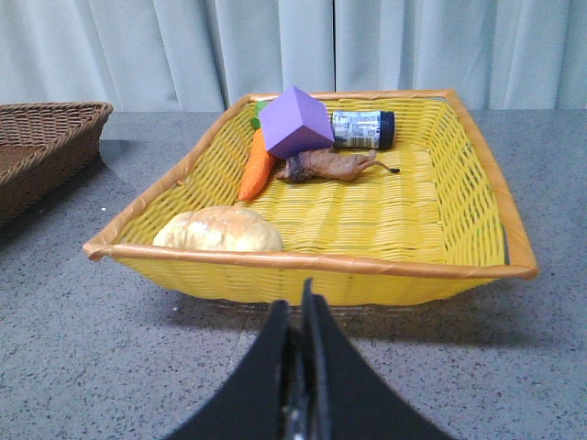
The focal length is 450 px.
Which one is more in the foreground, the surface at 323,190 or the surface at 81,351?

surface at 81,351

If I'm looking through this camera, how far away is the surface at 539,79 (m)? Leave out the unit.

0.671

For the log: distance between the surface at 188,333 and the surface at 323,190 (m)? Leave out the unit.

0.226

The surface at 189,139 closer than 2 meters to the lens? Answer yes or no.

Yes.

